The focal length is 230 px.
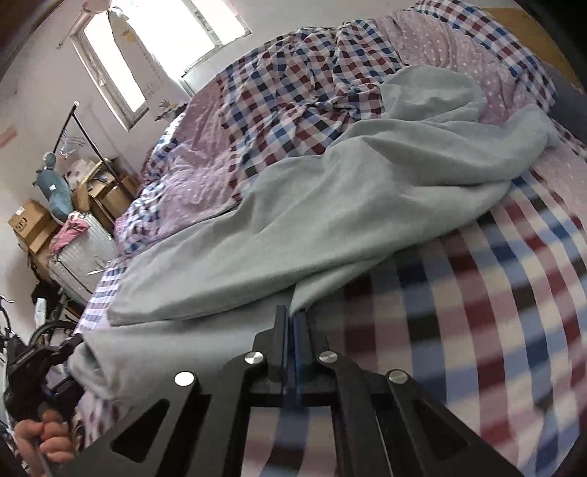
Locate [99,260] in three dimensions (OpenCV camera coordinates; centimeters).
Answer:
(-108.6, 3.4, 94.6)

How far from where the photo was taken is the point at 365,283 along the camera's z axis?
0.190m

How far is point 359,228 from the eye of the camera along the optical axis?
0.139 metres

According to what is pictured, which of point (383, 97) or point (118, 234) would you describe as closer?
point (383, 97)

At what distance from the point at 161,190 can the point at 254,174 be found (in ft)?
1.055

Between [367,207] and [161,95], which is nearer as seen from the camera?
[367,207]

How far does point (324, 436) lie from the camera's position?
4.67 inches

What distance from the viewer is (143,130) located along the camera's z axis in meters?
0.997

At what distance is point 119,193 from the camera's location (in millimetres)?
1084

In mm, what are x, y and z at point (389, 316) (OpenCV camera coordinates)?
(77, 49, 160)

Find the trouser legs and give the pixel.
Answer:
[330, 205]

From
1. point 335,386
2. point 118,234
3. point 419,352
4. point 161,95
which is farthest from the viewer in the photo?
point 161,95

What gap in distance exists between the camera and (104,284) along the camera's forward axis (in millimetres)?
615

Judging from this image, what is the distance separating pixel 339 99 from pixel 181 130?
0.524 metres

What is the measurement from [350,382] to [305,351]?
2.4 cm

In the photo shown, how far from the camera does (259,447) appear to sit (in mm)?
126

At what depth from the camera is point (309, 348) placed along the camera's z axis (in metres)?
0.083
